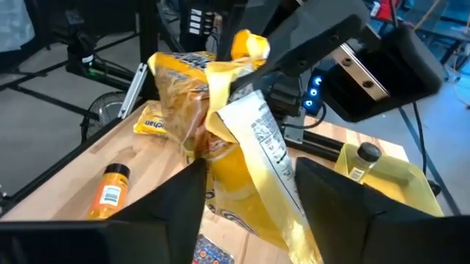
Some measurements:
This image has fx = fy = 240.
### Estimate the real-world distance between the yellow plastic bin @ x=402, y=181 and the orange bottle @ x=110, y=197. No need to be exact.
Approx. 65 cm.

